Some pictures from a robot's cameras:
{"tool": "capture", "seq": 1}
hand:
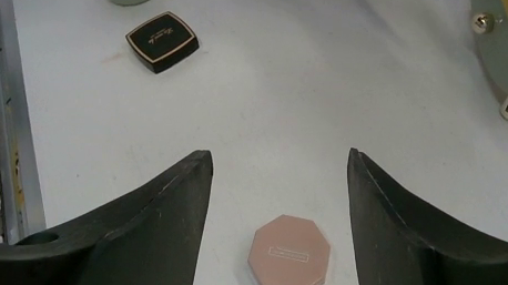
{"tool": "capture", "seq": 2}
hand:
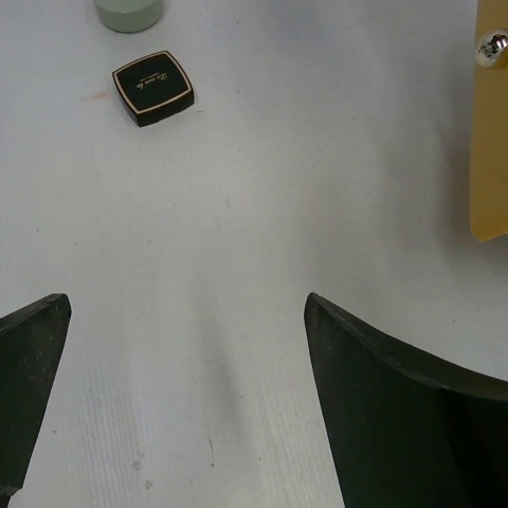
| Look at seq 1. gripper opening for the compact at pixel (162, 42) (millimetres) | 66 |
